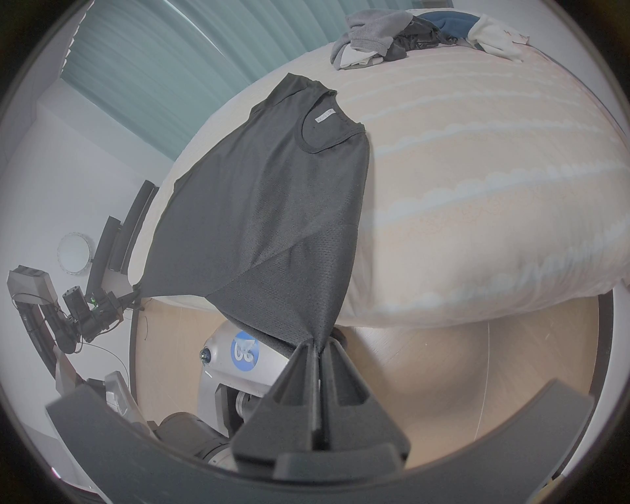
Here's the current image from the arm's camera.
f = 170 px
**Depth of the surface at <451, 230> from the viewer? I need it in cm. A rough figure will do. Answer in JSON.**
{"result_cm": 10}

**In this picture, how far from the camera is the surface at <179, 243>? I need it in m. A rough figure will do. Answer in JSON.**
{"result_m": 0.30}

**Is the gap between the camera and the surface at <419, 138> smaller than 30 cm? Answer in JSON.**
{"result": true}

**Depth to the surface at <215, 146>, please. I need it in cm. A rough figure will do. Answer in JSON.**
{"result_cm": 42}

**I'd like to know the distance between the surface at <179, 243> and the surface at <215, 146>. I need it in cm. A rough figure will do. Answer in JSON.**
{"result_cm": 33}

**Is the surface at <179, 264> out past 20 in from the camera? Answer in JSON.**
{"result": false}

